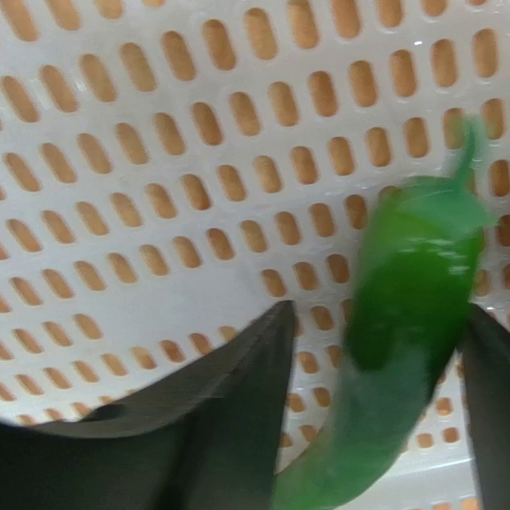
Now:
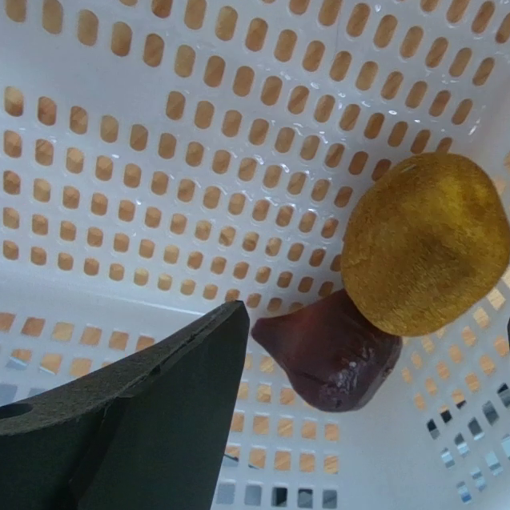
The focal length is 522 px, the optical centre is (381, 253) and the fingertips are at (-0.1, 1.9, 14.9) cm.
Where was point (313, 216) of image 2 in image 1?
[490, 313]
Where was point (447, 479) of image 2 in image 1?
out of view
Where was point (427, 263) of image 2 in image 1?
out of view
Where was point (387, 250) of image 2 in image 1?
out of view
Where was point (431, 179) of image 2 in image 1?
out of view
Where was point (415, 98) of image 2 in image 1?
out of view
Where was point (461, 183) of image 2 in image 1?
out of view
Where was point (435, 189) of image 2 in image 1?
out of view
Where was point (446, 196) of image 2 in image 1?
out of view
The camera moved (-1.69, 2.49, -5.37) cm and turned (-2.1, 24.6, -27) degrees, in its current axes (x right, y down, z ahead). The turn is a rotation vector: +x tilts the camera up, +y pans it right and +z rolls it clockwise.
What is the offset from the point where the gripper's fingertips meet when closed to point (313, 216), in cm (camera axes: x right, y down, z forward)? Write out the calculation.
Same point in image 1: (490, 313)
Lens distortion: small
Without the rotation = (490, 313) rotated by (2.1, -24.6, 27) degrees = (235, 285)
Disparity in x = 235 - 313 = -78 px
Pixels from centre = 235 - 381 = -146 px
Depth = (focal length * move right - pixels from centre * move ahead) / disparity = (522 * (-1.69) - (-146) * (-5.37)) / (-78) = (-882.18 - 784.02) / (-78) = -1666.2 / (-78) = 21.4 cm
Right of the camera = (x - centre x) * depth / focal length = (313 - 381) * 21.4 / 522 = -2.8 cm
Down from the camera = (y - centre y) * depth / focal length = (216 - 253) * 21.4 / 522 = -1.5 cm
From the fingertips = (right, down, depth) - fingertips = (-2.8, -1.5, 21.4) - (-0.1, 1.9, 14.9) = (-2.7, -3.4, 6.5) cm
If I closed now, would that point be between the fingertips? no
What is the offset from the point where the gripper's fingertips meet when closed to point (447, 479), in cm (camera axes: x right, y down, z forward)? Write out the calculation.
Same point in image 1: out of view, so can't triangulate
Depth by eye ~ 20.1 cm
Right of the camera = (x - centre x) * depth / focal length = (447 - 381) * 20.1 / 522 = 2.5 cm
Down from the camera = (y - centre y) * depth / focal length = (479 - 253) * 20.1 / 522 = 8.7 cm
From the fingertips = (right, down, depth) - fingertips = (2.5, 8.7, 20.1) - (-0.1, 1.9, 14.9) = (2.6, 6.8, 5.2) cm
If I closed now, would that point be between the fingertips? no
